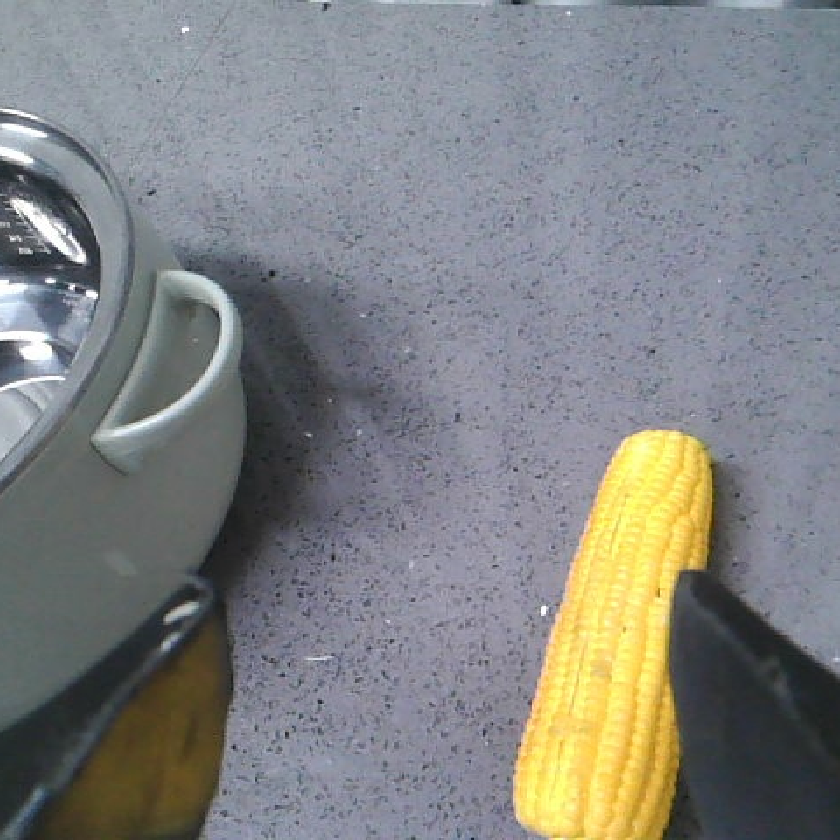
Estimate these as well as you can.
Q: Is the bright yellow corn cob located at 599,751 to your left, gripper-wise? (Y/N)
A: N.
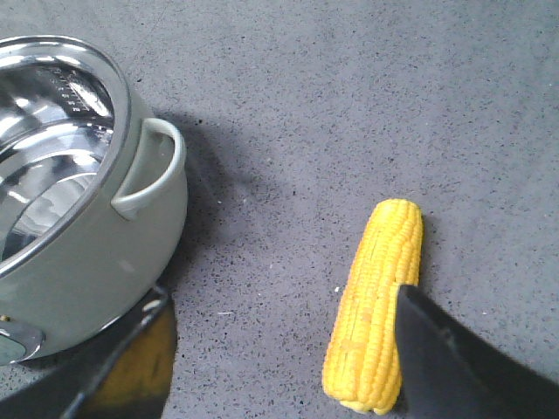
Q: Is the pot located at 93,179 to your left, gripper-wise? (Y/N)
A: Y.
